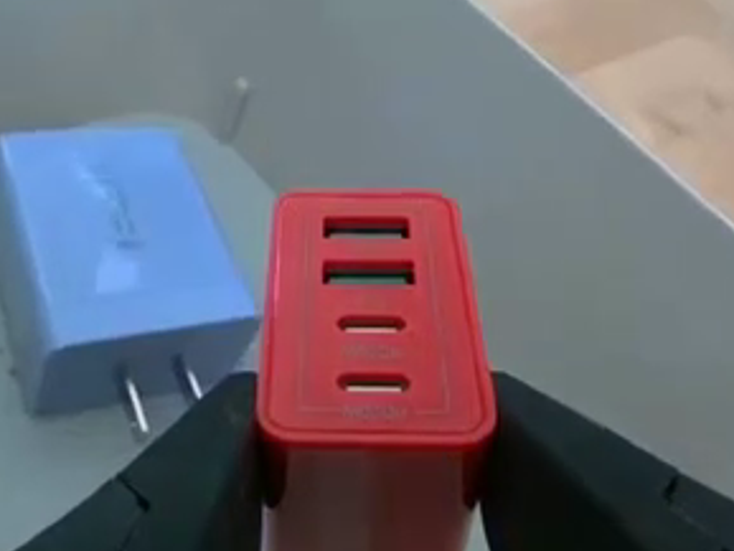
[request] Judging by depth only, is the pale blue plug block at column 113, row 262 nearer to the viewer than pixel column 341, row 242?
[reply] no
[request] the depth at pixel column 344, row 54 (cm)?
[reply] 20.4 cm
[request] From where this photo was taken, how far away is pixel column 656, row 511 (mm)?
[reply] 70 mm
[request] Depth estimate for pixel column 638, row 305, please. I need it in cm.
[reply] 17.3 cm
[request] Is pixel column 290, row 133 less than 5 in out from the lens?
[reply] no
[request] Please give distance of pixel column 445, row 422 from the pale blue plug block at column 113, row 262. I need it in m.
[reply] 0.094 m
